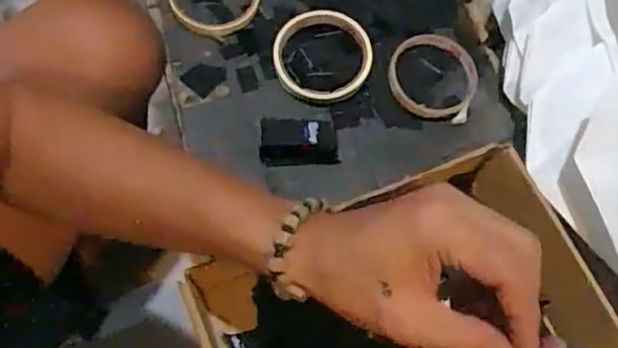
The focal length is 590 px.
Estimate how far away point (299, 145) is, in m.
0.492
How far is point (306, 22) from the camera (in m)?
0.528
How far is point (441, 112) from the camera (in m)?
0.539
